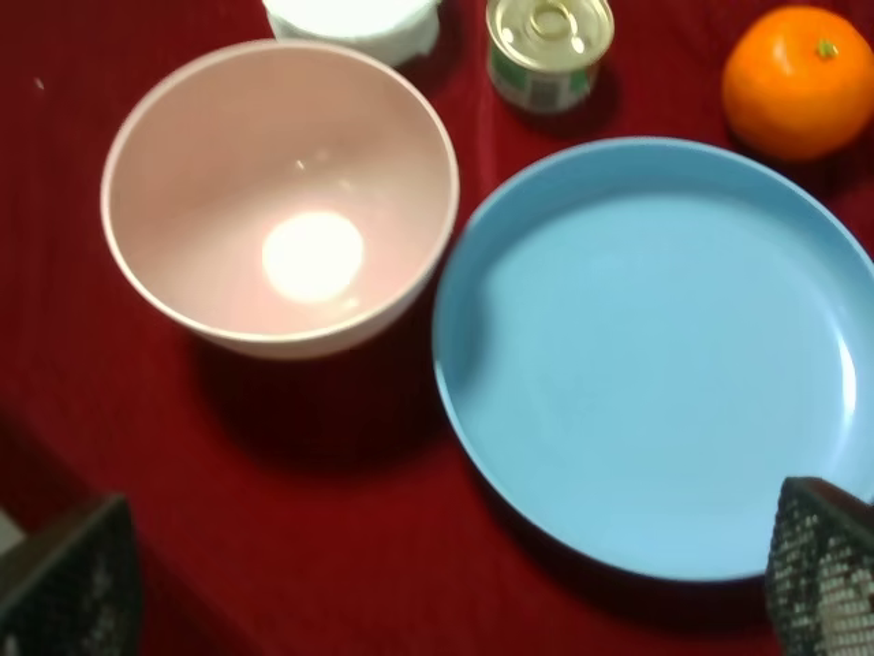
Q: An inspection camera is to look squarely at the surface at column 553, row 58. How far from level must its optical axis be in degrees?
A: 89°
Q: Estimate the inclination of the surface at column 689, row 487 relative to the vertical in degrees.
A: 80°
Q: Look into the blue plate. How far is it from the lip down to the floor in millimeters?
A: 29 millimeters
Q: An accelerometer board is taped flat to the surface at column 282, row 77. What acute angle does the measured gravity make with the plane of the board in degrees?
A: 24°
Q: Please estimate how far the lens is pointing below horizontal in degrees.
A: 67°
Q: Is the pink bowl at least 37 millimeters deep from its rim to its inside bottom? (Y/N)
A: Y
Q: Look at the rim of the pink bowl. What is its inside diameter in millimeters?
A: 141 millimeters
